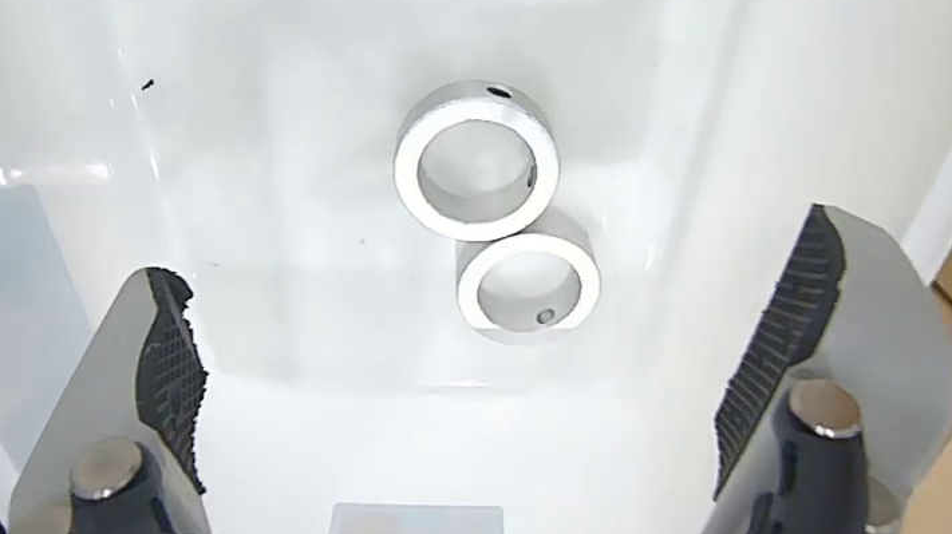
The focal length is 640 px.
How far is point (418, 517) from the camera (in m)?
0.225
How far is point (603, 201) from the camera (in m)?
0.220
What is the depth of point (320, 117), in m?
0.198
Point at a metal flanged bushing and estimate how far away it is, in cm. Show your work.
Pixel: (490, 213)
Endpoints: (394, 161), (559, 161)
Span in the image = 559 − 394 = 165 px
Physical span ≈ 5.0 cm
Depth = focal length × physical span ÷ span in the image = 640 × 5.0 ÷ 165 = 19.4 cm
